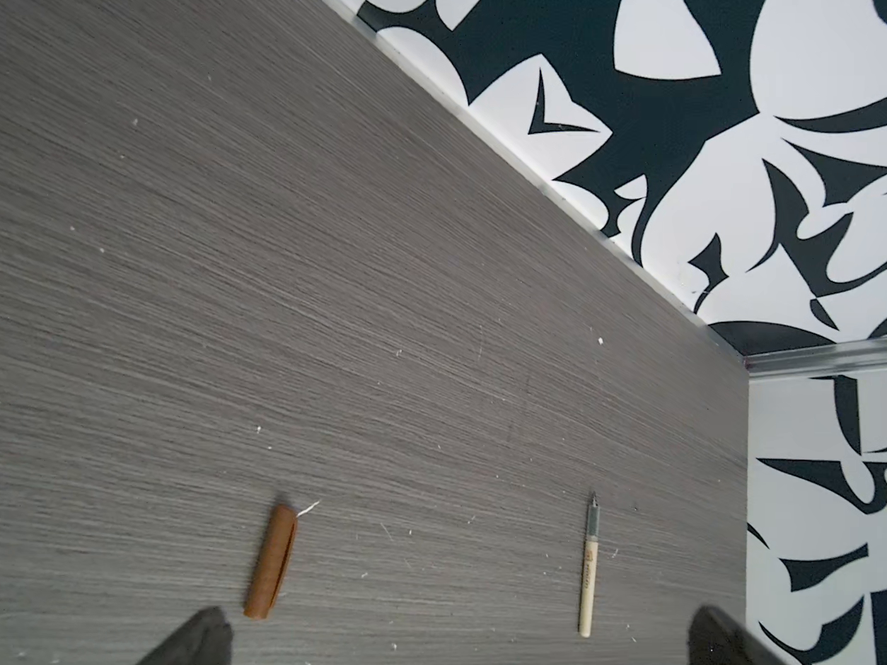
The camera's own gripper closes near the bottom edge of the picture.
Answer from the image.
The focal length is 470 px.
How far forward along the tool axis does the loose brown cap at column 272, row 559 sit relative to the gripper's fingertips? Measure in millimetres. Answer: 136 mm in the pointing direction.
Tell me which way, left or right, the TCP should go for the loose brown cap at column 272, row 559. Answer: Going by the photo, left.
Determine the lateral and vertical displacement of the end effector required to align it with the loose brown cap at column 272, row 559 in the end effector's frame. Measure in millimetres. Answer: Move the gripper 102 mm to the left and 128 mm down.
